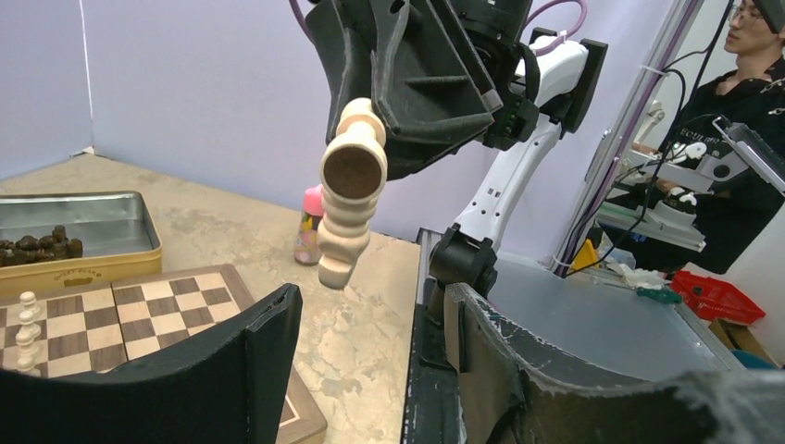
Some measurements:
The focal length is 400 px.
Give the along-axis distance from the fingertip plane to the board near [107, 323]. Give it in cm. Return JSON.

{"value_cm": 12.4}

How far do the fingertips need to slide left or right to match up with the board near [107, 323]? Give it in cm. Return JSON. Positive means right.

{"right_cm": -30.1}

